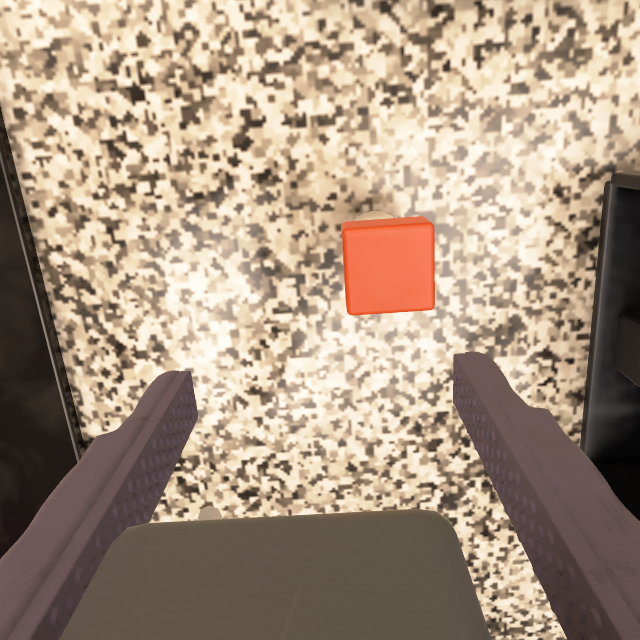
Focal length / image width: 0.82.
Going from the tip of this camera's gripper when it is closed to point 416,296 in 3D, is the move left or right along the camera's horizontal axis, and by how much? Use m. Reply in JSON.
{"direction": "right", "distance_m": 0.036}

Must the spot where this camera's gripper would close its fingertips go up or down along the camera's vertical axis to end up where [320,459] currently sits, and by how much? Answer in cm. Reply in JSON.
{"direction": "down", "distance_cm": 5.9}

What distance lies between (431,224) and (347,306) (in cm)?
4.4

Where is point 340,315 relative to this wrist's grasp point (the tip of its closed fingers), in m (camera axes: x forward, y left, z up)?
(0.109, -0.010, 0.023)

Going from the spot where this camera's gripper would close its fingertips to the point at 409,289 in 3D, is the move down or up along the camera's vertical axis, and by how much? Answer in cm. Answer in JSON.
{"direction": "up", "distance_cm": 3.2}

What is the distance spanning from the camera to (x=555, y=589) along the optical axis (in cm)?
9.0

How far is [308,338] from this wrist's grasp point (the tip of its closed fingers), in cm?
11.4

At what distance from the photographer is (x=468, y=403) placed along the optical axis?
14.4 centimetres

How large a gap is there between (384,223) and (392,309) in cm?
3.3

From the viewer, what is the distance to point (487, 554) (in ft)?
1.062

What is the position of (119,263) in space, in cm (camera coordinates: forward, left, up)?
(26.9, 10.1, 2.9)

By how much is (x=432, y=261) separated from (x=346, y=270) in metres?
0.032

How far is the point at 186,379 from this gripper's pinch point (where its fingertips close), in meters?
0.042

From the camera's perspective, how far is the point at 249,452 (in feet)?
0.995

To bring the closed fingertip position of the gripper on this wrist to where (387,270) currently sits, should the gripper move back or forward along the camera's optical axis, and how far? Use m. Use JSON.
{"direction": "forward", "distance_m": 0.031}

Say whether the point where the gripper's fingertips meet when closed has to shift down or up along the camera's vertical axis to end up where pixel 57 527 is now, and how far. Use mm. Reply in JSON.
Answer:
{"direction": "down", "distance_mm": 18}

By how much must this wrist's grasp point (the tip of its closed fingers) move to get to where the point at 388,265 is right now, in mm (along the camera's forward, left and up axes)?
(31, -25, 41)

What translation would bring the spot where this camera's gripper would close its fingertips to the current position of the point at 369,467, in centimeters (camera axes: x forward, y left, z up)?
(13.8, -2.8, -6.4)

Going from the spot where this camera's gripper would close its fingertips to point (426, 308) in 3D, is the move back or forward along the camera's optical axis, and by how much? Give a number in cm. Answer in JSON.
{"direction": "forward", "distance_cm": 3.6}

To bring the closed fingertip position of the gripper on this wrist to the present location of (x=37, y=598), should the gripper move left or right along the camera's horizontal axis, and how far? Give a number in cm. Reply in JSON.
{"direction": "left", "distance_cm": 4.5}
